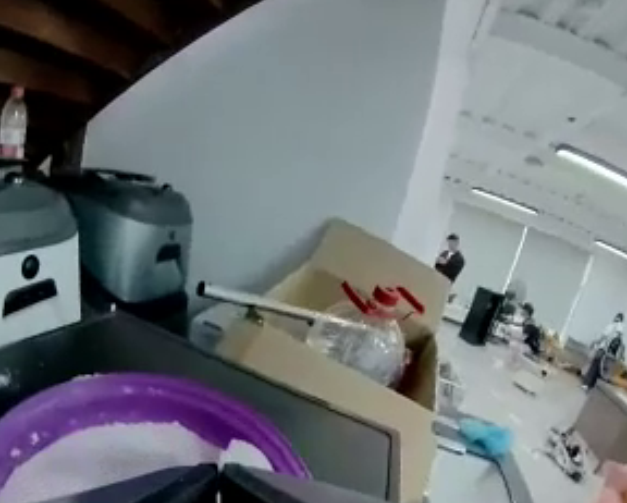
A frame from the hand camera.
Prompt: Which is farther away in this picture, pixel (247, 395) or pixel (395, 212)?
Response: Pixel (395, 212)

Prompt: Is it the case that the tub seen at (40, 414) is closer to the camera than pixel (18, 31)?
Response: Yes

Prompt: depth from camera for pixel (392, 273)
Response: 1.32 m

